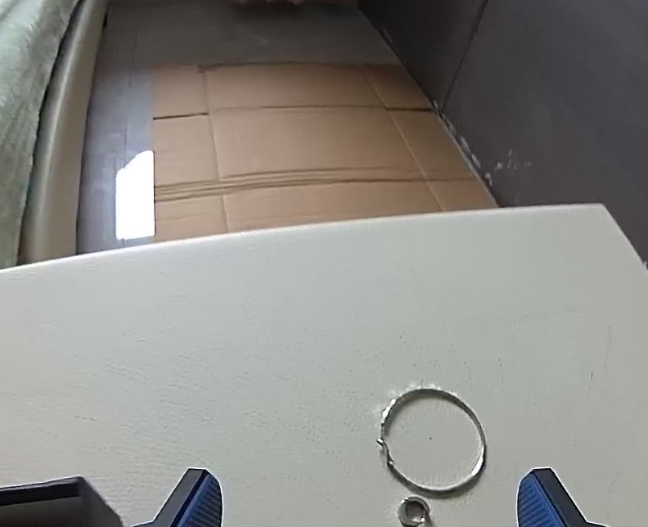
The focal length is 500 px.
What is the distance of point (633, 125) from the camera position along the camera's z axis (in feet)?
2.158

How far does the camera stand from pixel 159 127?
3.384ft

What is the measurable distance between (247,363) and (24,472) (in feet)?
0.371

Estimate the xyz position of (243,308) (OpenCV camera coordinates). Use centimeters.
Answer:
(-3.9, 2.1, 24.2)

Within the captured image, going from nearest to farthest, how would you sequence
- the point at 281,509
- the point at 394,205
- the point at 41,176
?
the point at 281,509, the point at 41,176, the point at 394,205

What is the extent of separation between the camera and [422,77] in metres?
1.278

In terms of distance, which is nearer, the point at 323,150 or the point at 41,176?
the point at 41,176

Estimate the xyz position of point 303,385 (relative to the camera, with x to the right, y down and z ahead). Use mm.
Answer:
(-10, 54, 220)

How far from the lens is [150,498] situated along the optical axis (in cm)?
17.7

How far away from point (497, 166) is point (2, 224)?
36.62 inches

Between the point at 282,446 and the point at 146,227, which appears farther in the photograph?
the point at 146,227

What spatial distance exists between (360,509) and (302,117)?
103.0 centimetres

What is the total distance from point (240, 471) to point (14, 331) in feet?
0.431

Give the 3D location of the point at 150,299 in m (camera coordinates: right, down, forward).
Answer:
(-0.085, 0.016, 0.236)

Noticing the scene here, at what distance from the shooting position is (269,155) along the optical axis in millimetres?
1013

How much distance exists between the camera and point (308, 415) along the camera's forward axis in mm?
211

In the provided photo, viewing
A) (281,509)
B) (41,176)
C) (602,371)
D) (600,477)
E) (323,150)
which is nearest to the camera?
(281,509)

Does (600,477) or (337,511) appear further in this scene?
(600,477)

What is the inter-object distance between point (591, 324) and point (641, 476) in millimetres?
97

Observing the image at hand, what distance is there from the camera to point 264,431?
0.204m

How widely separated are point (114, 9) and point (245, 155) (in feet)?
2.912

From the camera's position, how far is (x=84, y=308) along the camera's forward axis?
22.7cm

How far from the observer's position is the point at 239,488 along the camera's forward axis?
0.186m
